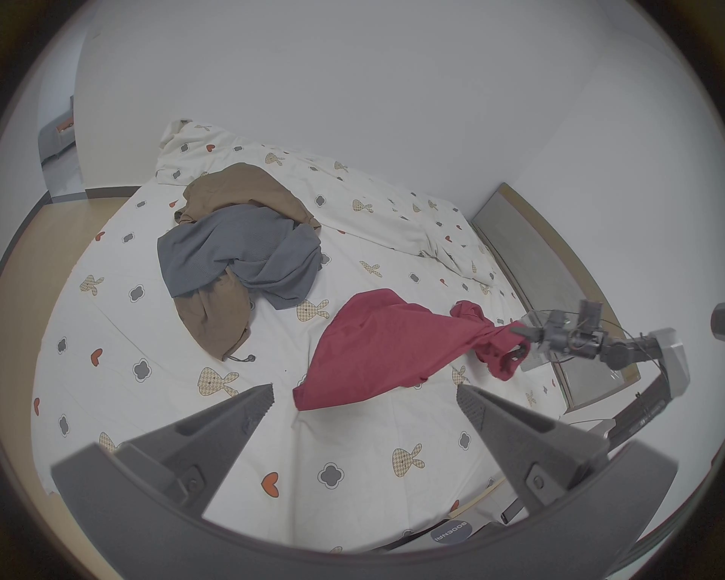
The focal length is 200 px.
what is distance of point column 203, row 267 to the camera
31.0 centimetres
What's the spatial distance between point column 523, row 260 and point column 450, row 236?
58.2 centimetres
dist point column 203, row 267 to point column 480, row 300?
95.9 centimetres
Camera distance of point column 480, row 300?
79.0 centimetres
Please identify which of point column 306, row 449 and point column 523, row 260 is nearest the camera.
Point column 306, row 449
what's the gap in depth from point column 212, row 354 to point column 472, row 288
52.5 centimetres
